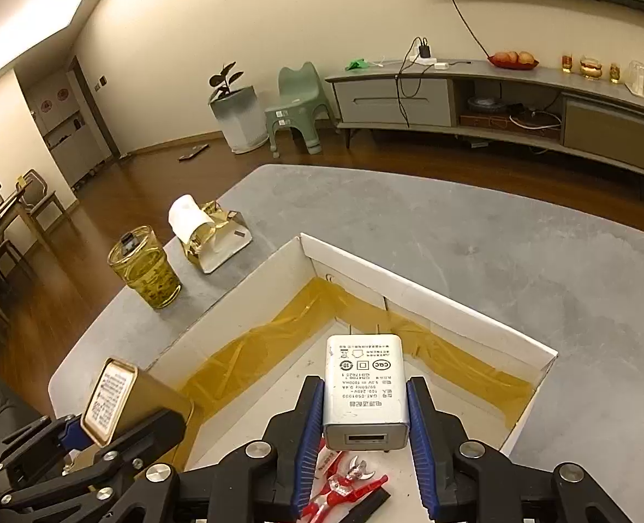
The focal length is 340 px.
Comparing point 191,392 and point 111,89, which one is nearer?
point 191,392

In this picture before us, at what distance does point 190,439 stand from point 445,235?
37.8cm

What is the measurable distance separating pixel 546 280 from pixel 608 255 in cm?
11.2

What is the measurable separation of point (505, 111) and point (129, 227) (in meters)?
2.38

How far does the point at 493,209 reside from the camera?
1.423 ft

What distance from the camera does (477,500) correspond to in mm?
53

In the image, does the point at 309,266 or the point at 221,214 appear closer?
the point at 309,266

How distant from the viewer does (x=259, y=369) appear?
30.4cm

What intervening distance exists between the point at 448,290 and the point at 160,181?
280.7cm

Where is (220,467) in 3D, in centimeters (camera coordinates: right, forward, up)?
(-2.6, 6.8, -4.9)

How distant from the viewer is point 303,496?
0.221ft

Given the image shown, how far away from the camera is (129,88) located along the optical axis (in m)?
3.16

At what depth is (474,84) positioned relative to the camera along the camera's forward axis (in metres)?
1.40

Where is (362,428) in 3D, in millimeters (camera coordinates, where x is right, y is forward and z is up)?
(12, 100, -55)

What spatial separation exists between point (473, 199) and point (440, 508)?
480 mm

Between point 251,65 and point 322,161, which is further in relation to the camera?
point 251,65

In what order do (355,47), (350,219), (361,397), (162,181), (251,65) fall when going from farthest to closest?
(162,181) → (251,65) → (355,47) → (350,219) → (361,397)

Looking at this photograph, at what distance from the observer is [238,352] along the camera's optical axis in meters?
0.28

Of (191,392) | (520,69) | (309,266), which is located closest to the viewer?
(191,392)

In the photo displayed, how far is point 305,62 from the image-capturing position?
70.13 inches

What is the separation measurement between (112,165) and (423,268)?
551.8 centimetres

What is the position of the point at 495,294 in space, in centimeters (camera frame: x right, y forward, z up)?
(18.7, 32.8, -3.3)

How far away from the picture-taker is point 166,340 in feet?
1.41
